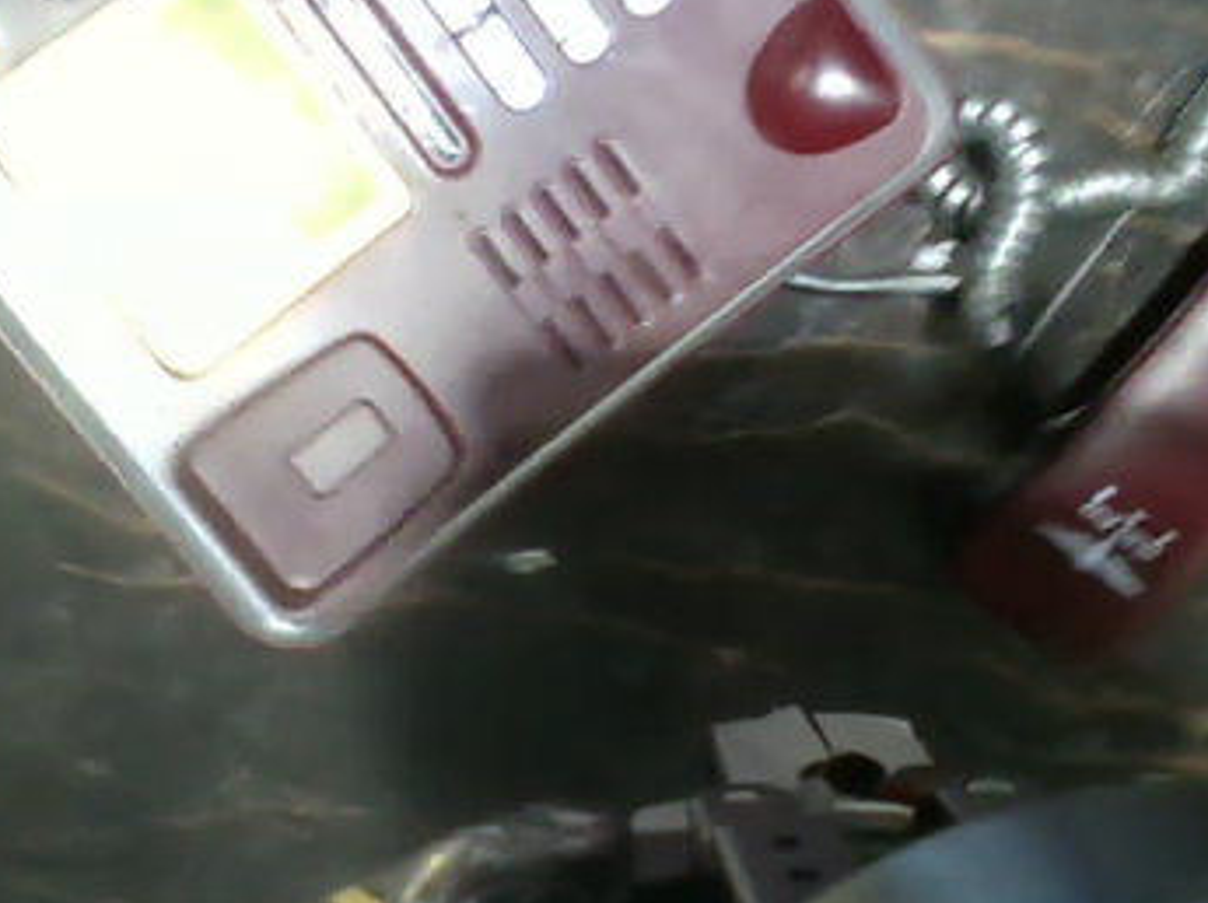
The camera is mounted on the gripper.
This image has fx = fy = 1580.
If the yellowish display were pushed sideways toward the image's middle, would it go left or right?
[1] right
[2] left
1
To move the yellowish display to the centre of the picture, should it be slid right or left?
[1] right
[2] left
1
